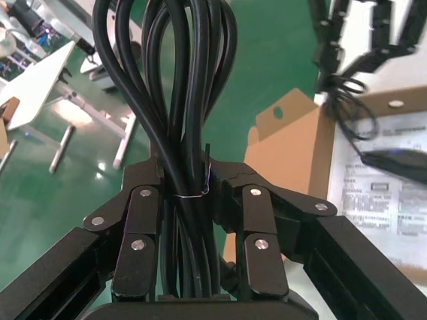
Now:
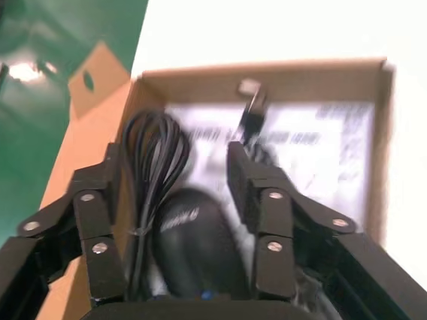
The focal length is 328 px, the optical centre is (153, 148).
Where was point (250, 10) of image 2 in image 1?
[400, 71]
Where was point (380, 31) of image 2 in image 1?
out of view
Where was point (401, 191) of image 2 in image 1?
out of view
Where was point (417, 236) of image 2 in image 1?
out of view
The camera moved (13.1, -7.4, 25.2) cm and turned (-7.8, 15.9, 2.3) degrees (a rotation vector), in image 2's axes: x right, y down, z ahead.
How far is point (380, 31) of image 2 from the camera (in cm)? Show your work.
Match in image 1: out of view, so can't triangulate
Depth by eye ≈ 22.7 cm
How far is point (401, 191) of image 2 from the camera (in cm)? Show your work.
Match in image 1: out of view, so can't triangulate
Depth by eye ≈ 19.2 cm
